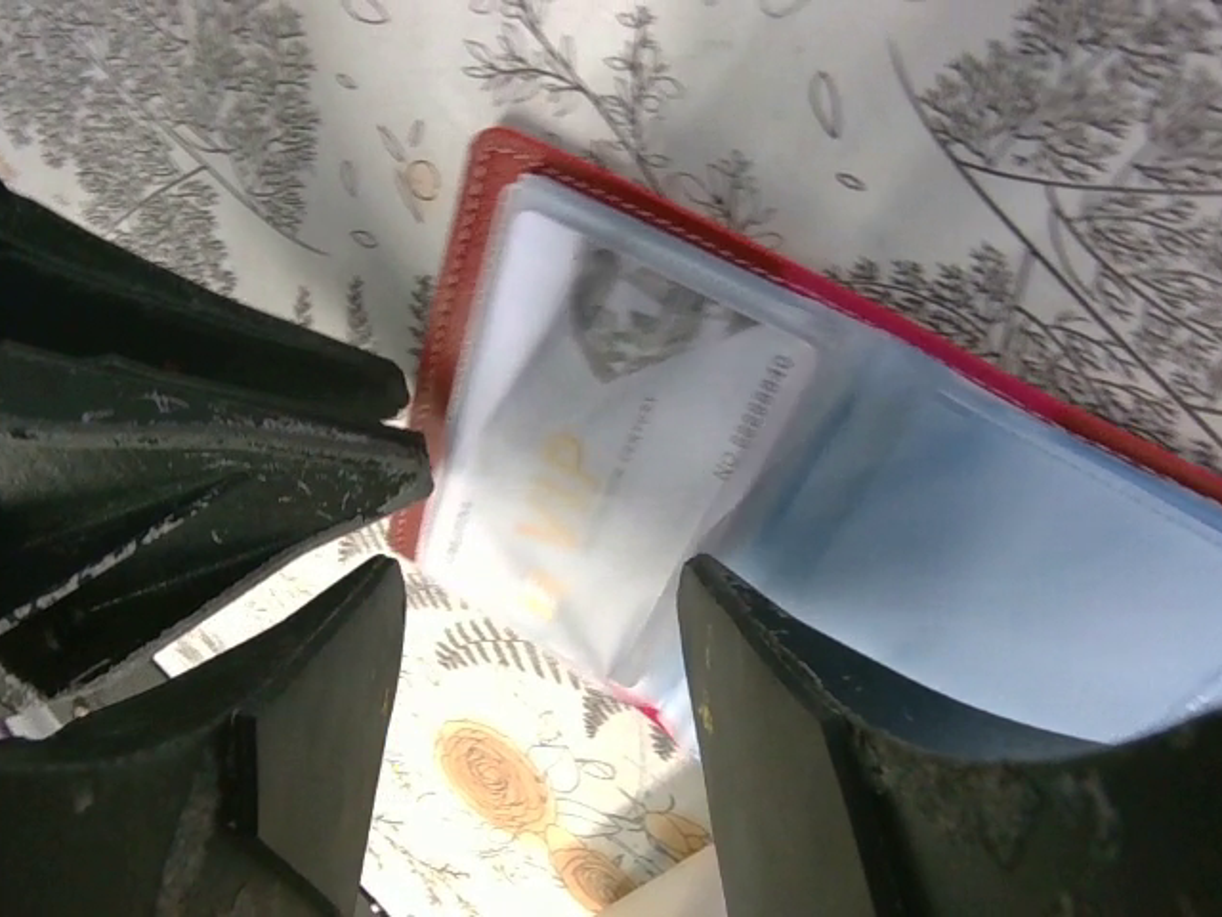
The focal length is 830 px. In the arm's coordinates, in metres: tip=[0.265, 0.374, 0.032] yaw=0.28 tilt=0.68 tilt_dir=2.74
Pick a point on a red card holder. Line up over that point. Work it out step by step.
Red card holder: pixel (510, 157)
Going straight down, the gripper lands at: (582, 531)
Gap right in the image ≈ -0.020 m
Gap up in the image ≈ 0.066 m
Image right, in the arm's axes = (cos(yaw), sin(yaw)) = (cos(0.28), sin(0.28)) = (0.961, 0.276)
Image up, in the arm's axes = (-sin(yaw), cos(yaw)) = (-0.276, 0.961)
Move = gap right * image right + gap up * image up = -0.020 * (0.961, 0.276) + 0.066 * (-0.276, 0.961) = (-0.037, 0.058) m
Target = tip + move = (0.265, 0.374) + (-0.037, 0.058) = (0.228, 0.432) m
Distance to move = sqrt((-0.037)^2 + 0.058^2) = 0.069 m
Already lined up (within 0.02 m)? 0.069 >= 0.02, so no
